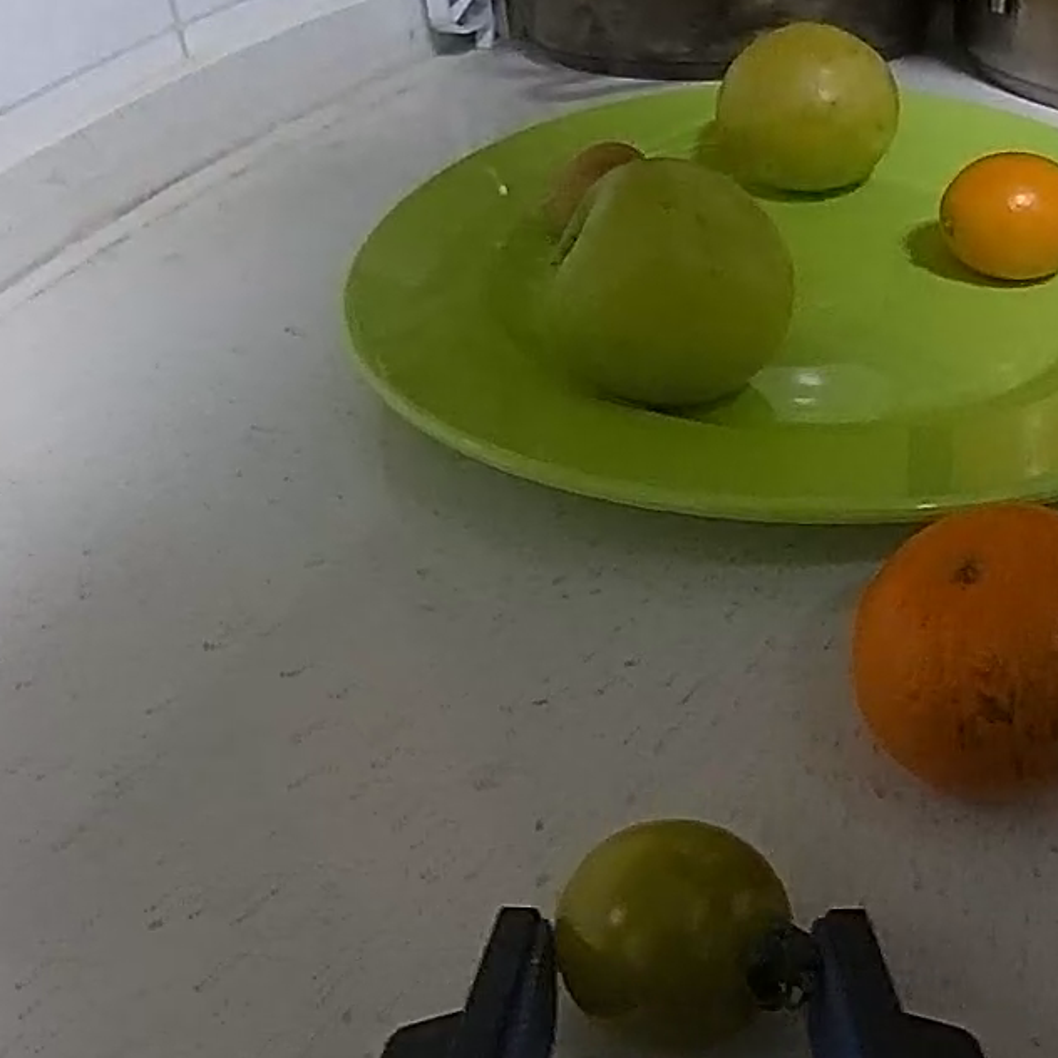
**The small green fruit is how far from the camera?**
Around 110 millimeters.

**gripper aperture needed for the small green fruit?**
Around 25 millimeters.

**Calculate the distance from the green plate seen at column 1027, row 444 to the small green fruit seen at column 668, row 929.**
Around 115 millimeters.

